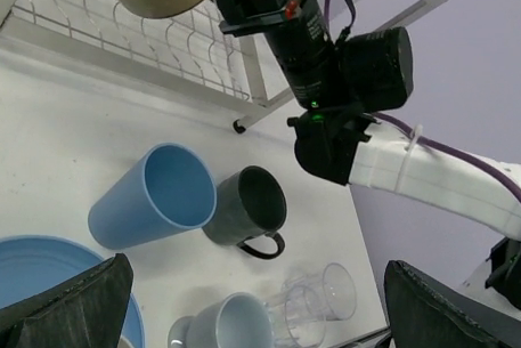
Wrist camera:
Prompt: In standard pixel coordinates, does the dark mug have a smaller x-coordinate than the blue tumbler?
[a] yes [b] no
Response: b

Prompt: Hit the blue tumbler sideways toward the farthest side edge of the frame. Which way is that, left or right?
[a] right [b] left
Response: a

